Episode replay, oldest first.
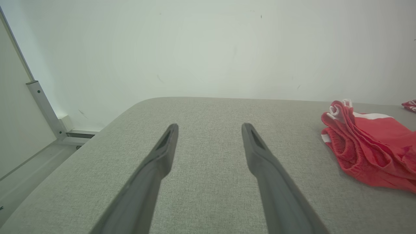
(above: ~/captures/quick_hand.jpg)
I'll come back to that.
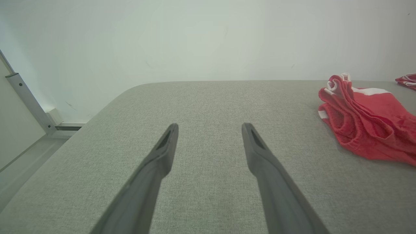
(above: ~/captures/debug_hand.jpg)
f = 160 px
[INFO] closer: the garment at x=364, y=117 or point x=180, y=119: the garment at x=364, y=117
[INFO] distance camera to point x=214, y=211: 7.3 inches
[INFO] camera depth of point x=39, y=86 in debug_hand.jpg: 28.3 inches
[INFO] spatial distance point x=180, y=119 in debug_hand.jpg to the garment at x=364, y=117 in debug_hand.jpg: 11.8 inches
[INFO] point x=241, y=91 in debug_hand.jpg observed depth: 15.9 inches
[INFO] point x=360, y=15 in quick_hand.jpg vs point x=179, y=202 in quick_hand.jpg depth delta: 11.5 inches
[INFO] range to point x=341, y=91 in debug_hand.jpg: 10.0 inches
